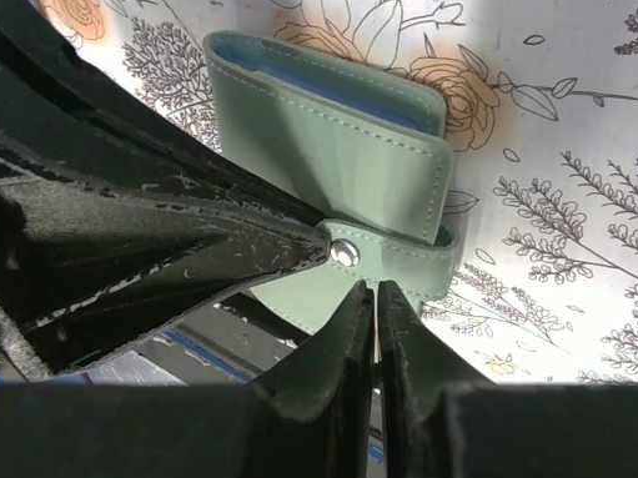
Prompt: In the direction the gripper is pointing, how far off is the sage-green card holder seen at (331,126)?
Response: around 2.7 cm

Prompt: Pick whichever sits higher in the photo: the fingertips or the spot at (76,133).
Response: the spot at (76,133)

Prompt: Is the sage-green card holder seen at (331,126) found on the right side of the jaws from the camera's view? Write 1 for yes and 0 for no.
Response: 0

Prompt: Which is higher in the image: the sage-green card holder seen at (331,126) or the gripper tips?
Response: the sage-green card holder seen at (331,126)

